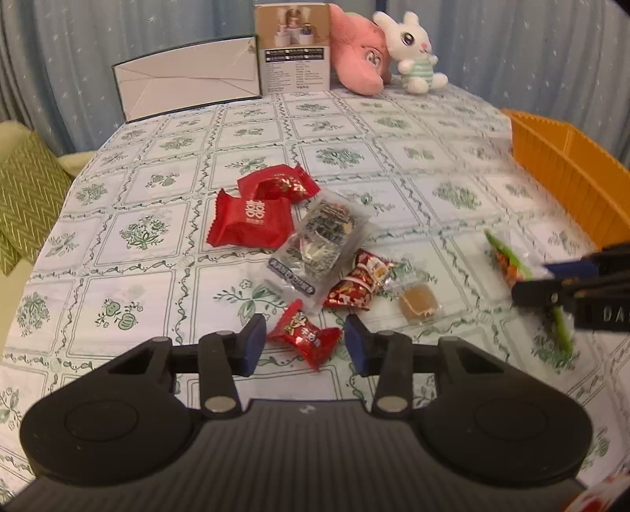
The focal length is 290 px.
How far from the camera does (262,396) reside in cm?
14.3

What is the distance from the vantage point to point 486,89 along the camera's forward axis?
2.337 ft

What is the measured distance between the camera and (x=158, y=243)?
227 millimetres

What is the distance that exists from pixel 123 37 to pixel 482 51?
3.694 ft

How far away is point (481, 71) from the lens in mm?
674

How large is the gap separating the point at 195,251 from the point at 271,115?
0.913 ft

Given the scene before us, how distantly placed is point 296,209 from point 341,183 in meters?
0.060

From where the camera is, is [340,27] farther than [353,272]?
Yes

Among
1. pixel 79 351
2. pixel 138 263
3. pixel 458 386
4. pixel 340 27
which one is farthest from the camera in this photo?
pixel 340 27

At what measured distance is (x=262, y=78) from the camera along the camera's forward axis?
0.480 metres

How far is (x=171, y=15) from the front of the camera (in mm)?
583

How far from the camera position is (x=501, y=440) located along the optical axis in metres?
0.040

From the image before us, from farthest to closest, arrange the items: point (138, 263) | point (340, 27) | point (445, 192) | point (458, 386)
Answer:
point (340, 27) > point (445, 192) > point (138, 263) > point (458, 386)

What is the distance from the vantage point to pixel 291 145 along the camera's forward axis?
13.27 inches

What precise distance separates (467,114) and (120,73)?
25.26 inches

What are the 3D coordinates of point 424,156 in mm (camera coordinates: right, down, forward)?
(141, -110, 321)

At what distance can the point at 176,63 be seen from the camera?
0.405 m

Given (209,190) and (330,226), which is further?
(209,190)

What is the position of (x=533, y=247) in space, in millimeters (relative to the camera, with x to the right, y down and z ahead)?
(211, -2, 214)

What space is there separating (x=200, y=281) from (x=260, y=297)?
0.154ft

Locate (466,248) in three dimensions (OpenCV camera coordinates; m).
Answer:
(0.131, -0.001, 0.216)

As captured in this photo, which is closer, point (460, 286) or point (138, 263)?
point (460, 286)

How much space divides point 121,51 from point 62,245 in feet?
2.804
